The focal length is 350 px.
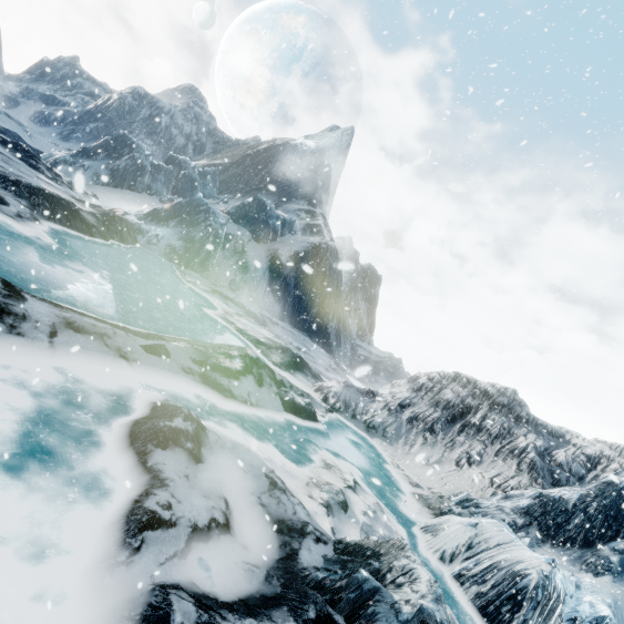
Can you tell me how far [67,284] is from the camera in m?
10.3

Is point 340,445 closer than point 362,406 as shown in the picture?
Yes

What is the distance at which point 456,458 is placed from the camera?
49.5 feet

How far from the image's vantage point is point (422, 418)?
16573 millimetres

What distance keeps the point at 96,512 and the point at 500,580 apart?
7942 mm

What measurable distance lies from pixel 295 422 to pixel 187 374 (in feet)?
13.1

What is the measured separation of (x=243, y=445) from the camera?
293 inches

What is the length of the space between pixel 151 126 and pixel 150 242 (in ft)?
211

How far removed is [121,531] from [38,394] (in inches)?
109

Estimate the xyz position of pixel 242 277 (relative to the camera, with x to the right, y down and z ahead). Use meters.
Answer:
(-6.50, -3.20, 32.48)

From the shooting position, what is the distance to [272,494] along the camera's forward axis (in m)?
6.16

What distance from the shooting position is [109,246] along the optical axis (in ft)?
60.1

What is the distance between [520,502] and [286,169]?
175ft

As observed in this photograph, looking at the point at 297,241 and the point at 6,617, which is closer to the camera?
the point at 6,617

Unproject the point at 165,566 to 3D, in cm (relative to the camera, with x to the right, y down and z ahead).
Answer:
(-157, 271, 379)

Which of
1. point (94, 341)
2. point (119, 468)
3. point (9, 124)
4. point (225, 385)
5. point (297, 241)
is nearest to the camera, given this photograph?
point (119, 468)

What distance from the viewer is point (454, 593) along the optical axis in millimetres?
7638

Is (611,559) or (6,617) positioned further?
(611,559)

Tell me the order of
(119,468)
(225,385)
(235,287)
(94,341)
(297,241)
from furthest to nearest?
(297,241) → (235,287) → (225,385) → (94,341) → (119,468)

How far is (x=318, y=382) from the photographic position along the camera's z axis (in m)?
17.2

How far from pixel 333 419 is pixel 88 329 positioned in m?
9.72

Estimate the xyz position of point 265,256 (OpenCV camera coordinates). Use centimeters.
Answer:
(-490, -579, 3660)

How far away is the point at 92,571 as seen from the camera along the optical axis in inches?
135
